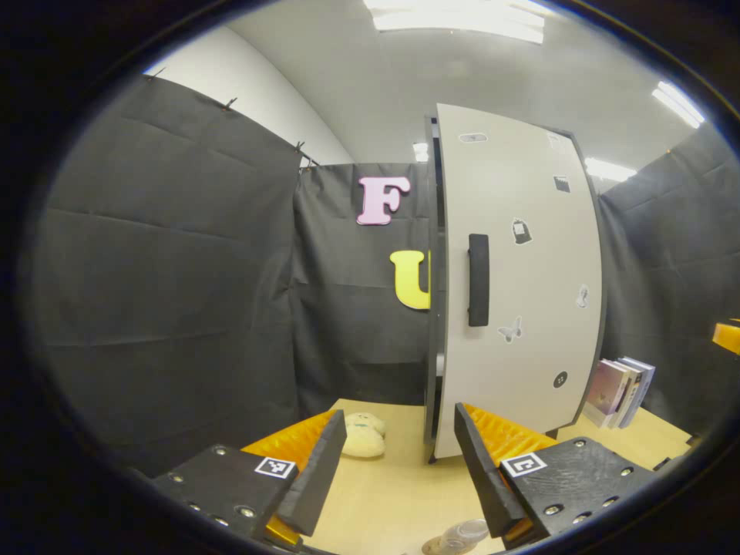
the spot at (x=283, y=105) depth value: 150.1 cm
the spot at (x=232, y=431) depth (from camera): 67.8 cm
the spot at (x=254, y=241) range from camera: 99.0 cm
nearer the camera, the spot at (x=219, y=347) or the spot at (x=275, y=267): the spot at (x=219, y=347)
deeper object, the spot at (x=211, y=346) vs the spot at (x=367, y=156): the spot at (x=367, y=156)
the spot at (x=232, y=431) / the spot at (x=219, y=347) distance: 40.3 cm
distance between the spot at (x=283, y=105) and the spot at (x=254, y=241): 156.9 cm
